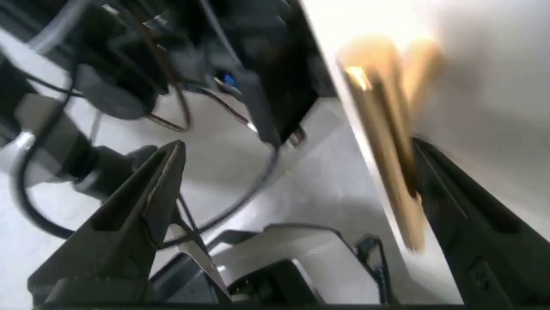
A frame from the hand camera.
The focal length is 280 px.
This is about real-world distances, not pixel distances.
d(the point at (119, 95), the point at (183, 40)): 0.08 meters
front-most of the point at (183, 40), the point at (312, 139): the point at (183, 40)
the point at (64, 167) depth from viewpoint: 0.39 meters
Distance (the point at (292, 290), the point at (159, 58)): 0.46 meters
the point at (135, 163) depth from viewpoint: 0.51 meters
